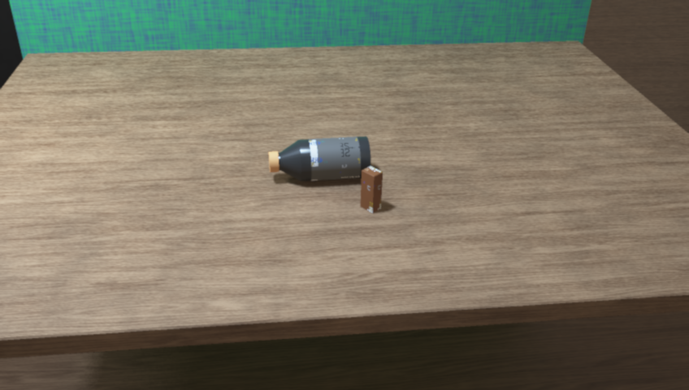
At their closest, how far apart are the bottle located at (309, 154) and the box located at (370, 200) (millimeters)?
47
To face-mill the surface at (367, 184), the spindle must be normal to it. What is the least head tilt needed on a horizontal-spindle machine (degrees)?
0
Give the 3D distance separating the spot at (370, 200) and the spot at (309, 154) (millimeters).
116
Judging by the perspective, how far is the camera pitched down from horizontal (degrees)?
32
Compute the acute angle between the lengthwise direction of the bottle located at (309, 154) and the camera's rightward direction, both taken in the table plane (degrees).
8
